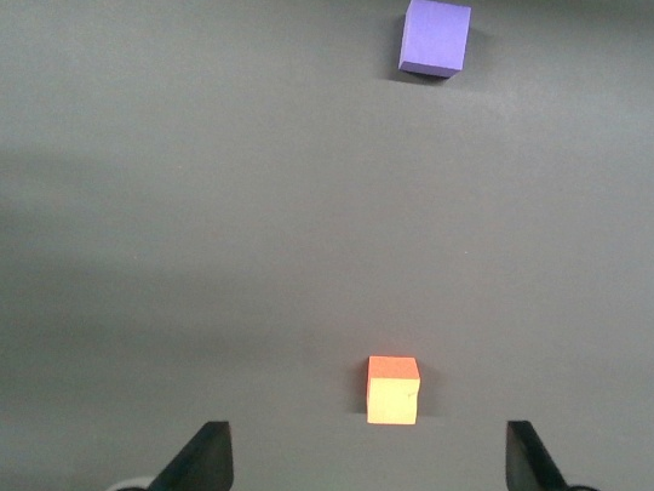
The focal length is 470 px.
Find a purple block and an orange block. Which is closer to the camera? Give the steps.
Purple block: at (436, 35), depth ~ 47.6 cm
Orange block: at (394, 390), depth ~ 56.9 cm
Compare the depths: 47.6 < 56.9
Answer: purple block
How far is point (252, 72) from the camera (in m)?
0.523
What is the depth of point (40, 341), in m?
0.584
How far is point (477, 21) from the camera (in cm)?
52.6
